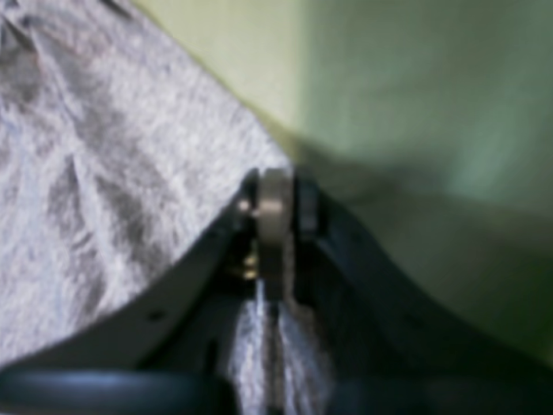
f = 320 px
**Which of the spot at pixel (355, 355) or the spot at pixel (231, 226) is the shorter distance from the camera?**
the spot at pixel (355, 355)

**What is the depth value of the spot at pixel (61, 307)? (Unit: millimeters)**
151 mm

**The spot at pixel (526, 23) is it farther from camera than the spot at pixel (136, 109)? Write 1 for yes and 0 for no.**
0

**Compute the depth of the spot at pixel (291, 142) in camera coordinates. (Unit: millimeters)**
137 mm

